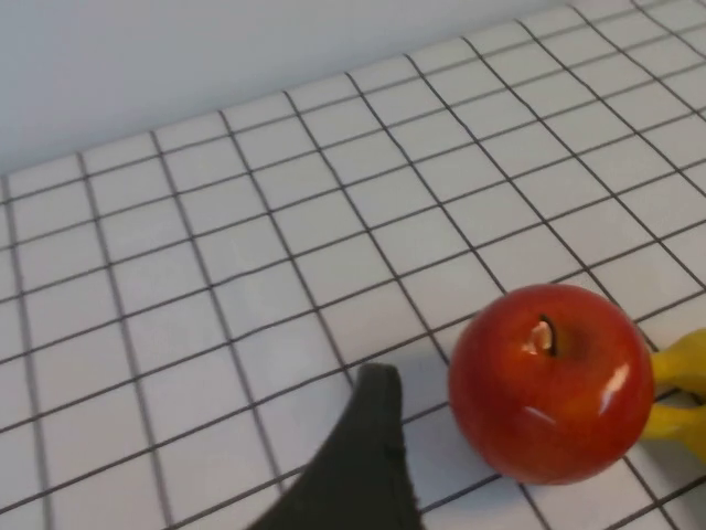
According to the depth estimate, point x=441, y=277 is 37.1 cm from the camera.
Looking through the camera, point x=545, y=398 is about 24.8 cm away.
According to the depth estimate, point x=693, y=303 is 35.2 cm from the camera.
